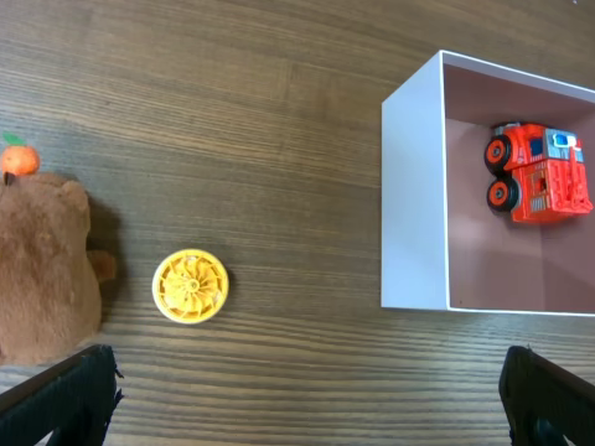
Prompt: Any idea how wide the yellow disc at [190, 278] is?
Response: 2.0 inches.

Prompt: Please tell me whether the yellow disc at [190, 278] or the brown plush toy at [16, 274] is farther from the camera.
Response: The yellow disc.

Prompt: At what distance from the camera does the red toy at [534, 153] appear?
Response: 14.0 inches.

